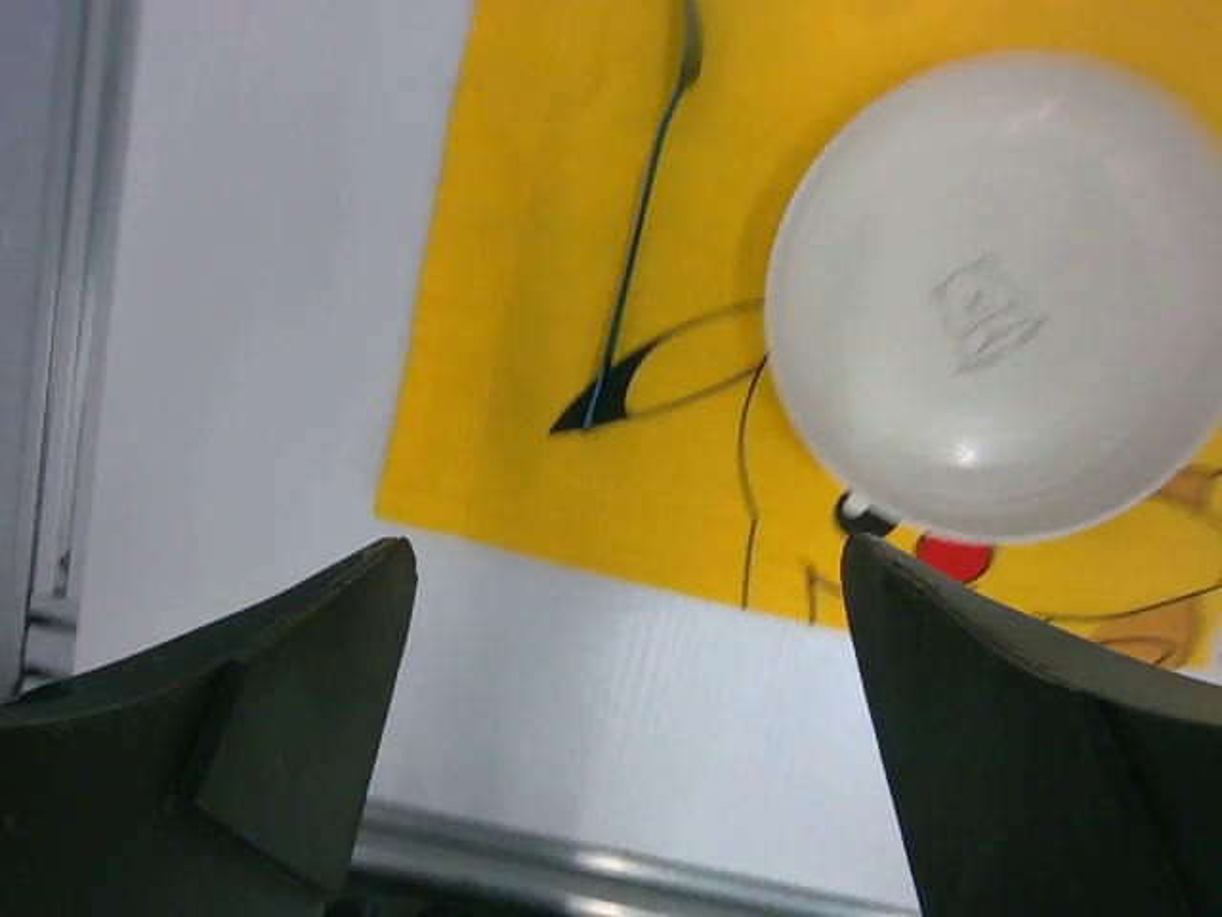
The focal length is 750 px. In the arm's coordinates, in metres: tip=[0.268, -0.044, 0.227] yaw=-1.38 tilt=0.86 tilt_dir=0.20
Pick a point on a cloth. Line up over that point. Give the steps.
Cloth: at (694, 491)
Spot straight below the gripper: (637, 497)
Gap right in the image ≈ 0.026 m
Gap up in the image ≈ 0.003 m
Image right, in the arm's axes = (cos(yaw), sin(yaw)) = (cos(-1.38), sin(-1.38)) = (0.190, -0.982)
Image up, in the arm's axes = (-sin(yaw), cos(yaw)) = (0.982, 0.190)
Move = gap right × image right + gap up × image up = 0.026 × (0.190, -0.982) + 0.003 × (0.982, 0.190) = (0.008, -0.025) m
Target = tip + move = (0.268, -0.044) + (0.008, -0.025) = (0.276, -0.069) m
Length of the move = √(0.008² + (-0.025)²) = 0.026 m
Already lined up (within 0.02 m)? 0.026 ≥ 0.02, so no
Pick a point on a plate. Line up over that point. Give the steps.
Plate: at (995, 295)
Spot straight below the gripper: (637, 497)
Gap right in the image ≈ 0.159 m
Gap up in the image ≈ 0.089 m
Image right, in the arm's axes = (cos(yaw), sin(yaw)) = (cos(-1.38), sin(-1.38)) = (0.190, -0.982)
Image up, in the arm's axes = (-sin(yaw), cos(yaw)) = (0.982, 0.190)
Move = gap right × image right + gap up × image up = 0.159 × (0.190, -0.982) + 0.089 × (0.982, 0.190) = (0.118, -0.139) m
Target = tip + move = (0.268, -0.044) + (0.118, -0.139) = (0.386, -0.183) m
Length of the move = √(0.118² + (-0.139)²) = 0.182 m
Already lined up (within 0.02 m)? 0.182 ≥ 0.02, so no
